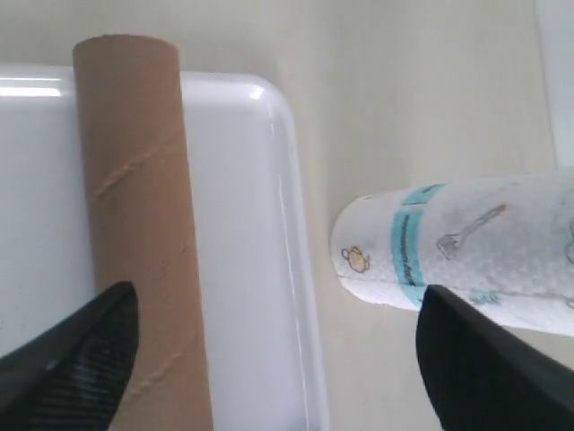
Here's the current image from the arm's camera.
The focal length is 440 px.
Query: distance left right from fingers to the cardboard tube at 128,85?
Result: My estimate is 2.7 inches left.
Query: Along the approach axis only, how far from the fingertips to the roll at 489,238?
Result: 3.3 inches.
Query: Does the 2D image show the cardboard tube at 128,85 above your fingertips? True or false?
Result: True.
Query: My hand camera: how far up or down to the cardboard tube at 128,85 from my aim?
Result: Target offset 1.9 inches up.
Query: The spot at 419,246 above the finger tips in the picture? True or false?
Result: True.
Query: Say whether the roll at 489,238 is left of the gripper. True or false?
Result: False
